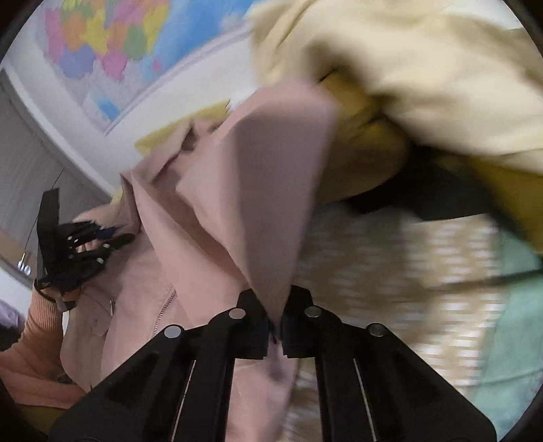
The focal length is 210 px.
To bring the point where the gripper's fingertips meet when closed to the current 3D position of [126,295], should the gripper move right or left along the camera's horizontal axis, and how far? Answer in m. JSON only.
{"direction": "left", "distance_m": 0.194}

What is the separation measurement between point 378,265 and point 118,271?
0.333m

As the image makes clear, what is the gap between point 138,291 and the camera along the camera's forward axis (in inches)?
8.43

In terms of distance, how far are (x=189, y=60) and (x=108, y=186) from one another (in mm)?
1239

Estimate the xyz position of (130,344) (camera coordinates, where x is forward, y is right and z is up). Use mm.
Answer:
(172, -165, -143)

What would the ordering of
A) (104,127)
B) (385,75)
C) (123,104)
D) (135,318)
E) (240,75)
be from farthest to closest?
(104,127), (123,104), (240,75), (135,318), (385,75)

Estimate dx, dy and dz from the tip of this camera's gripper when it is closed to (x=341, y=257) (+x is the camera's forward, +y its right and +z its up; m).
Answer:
(0.036, 0.057, 0.007)

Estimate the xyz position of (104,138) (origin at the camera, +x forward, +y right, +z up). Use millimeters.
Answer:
(556, -633, 316)

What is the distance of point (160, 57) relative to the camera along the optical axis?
0.814 feet

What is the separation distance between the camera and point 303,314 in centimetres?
7.8

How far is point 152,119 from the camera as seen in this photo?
1.339 ft

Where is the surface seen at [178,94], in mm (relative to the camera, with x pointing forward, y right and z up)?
(324, -184, 250)

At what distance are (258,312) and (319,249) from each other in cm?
10.7

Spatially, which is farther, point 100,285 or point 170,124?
point 170,124

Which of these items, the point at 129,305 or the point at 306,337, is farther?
the point at 129,305

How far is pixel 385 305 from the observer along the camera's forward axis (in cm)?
12.9

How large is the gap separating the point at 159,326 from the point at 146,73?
44.3cm

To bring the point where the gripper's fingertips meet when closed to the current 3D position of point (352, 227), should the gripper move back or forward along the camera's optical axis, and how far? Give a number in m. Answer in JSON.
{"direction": "forward", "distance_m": 0.045}

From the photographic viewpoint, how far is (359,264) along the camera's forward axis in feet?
0.510

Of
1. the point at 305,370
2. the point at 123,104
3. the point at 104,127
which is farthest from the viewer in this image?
the point at 104,127

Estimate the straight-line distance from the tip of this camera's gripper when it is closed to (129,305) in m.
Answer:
0.208

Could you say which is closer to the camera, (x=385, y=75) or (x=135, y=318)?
(x=385, y=75)

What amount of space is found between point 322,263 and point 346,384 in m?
0.131

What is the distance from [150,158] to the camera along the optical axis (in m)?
0.314

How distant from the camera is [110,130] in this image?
49.6 cm

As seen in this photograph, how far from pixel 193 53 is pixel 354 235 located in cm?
35.0

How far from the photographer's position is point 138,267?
0.242 meters
